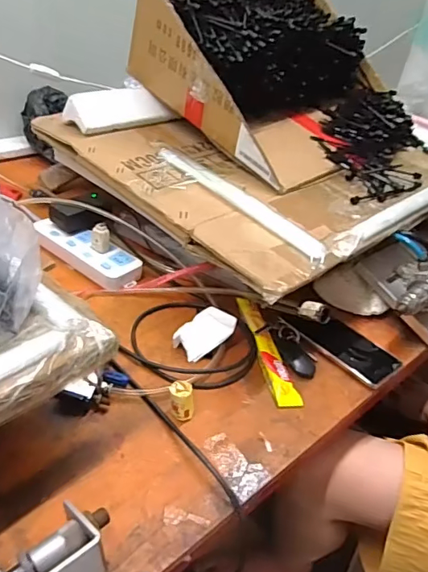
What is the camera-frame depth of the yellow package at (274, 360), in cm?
64.6
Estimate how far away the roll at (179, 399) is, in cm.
53.6
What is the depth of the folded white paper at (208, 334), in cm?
63.8
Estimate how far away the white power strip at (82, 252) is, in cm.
77.1
